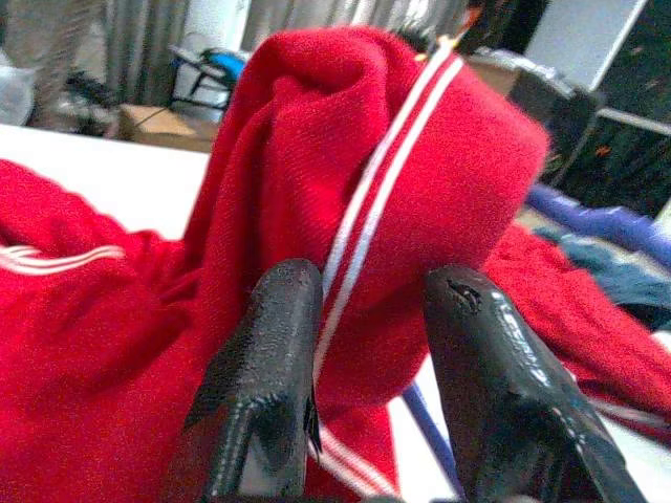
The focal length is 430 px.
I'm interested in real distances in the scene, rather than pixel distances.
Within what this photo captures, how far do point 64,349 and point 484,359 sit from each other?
199 millimetres

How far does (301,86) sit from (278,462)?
104mm

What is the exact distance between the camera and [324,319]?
0.345 ft

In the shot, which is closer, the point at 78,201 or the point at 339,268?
the point at 339,268

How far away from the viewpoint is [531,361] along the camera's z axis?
6.2cm

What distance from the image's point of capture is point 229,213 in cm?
12.2

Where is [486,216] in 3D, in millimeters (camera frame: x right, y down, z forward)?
(35, -9, 102)

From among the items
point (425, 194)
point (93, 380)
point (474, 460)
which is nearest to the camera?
point (474, 460)

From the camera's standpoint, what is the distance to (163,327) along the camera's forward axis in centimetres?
20.9

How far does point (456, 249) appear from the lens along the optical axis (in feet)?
0.333

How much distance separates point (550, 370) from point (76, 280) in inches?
9.37

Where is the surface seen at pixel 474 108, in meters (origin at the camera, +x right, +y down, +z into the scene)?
(0.036, -0.038, 0.112)

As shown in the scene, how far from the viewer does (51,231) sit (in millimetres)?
276

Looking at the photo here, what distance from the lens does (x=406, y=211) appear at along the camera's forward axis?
9.9 cm

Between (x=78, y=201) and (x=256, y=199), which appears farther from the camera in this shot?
(x=78, y=201)

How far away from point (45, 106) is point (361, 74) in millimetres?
1088

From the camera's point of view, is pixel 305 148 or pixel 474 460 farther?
pixel 305 148

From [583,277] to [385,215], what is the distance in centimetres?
48.0

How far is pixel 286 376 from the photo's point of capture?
60 mm

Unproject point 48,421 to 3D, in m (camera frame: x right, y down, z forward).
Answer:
(-0.113, 0.066, 0.167)

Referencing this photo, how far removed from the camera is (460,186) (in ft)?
0.332

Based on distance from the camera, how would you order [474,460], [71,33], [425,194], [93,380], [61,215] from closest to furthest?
[474,460], [425,194], [93,380], [61,215], [71,33]

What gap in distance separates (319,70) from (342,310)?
2.70 inches
